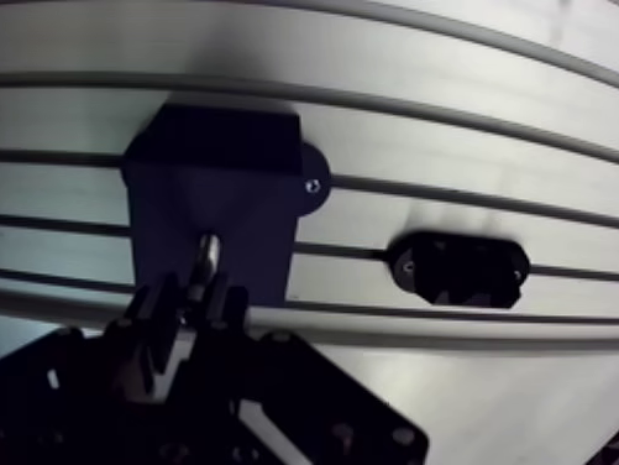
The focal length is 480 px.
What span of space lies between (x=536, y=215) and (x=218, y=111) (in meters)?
0.216

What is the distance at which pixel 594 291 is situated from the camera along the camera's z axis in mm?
342

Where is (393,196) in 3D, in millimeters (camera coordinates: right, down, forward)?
(51, -22, 282)

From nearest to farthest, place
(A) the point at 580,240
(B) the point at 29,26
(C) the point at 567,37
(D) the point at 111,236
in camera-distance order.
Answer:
(B) the point at 29,26 < (C) the point at 567,37 < (D) the point at 111,236 < (A) the point at 580,240

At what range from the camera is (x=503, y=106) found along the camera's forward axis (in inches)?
9.79

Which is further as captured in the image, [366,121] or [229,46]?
[366,121]

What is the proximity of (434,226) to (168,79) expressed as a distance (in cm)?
18.3

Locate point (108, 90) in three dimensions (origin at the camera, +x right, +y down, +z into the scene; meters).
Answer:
(-0.108, -0.078, 0.232)

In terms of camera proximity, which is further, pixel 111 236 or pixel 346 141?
pixel 111 236

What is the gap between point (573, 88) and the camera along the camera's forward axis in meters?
0.243

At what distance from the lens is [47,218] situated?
277 mm

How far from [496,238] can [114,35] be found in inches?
10.43

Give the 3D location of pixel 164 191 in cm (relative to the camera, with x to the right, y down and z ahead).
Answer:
(-6.0, -1.8, 19.1)

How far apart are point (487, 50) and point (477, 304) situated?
15.5 cm

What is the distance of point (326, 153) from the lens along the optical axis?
26.3 cm

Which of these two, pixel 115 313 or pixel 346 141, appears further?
pixel 115 313

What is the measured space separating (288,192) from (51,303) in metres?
0.232

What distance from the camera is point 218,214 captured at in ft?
0.655

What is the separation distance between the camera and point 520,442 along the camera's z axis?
456mm

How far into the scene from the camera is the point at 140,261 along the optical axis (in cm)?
21.2

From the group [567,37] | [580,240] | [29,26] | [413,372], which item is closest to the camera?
[29,26]

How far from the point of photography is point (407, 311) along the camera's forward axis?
345mm

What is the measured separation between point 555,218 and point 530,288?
0.207 ft
